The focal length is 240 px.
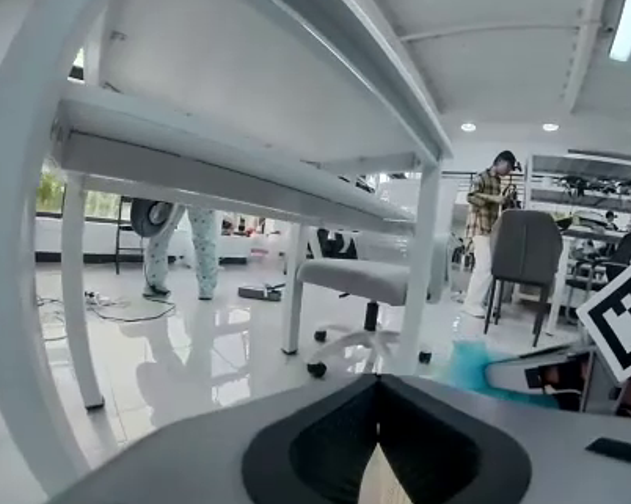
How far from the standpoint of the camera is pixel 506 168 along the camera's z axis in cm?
154.1

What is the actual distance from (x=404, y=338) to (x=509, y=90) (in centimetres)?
376.7

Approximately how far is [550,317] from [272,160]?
6.965 feet

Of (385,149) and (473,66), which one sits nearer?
(385,149)

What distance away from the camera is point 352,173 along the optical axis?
0.800m

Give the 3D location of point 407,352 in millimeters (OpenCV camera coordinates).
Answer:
(246, 283, 594)

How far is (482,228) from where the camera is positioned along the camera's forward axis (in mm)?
1731

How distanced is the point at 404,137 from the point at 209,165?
0.368m

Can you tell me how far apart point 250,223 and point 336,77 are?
3704mm

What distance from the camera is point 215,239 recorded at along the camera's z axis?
5.521 feet

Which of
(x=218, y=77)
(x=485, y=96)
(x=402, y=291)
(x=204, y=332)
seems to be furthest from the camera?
(x=485, y=96)

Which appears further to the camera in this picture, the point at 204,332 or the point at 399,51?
the point at 399,51

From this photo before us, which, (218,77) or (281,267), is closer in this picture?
(218,77)

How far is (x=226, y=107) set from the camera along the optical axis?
54.5cm

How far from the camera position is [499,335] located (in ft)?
4.127

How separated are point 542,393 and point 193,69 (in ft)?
2.290

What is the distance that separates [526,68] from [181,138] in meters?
3.639

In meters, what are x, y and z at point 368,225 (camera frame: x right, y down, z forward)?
(0.133, -0.070, 0.601)

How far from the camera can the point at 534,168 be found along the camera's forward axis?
217.9 centimetres

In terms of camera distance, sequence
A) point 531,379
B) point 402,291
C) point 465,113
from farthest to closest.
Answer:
1. point 465,113
2. point 402,291
3. point 531,379

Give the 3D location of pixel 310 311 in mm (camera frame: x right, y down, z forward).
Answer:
(-45, 402, 1603)

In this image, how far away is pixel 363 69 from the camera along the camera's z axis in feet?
0.952

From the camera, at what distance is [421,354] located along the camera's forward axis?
924 millimetres
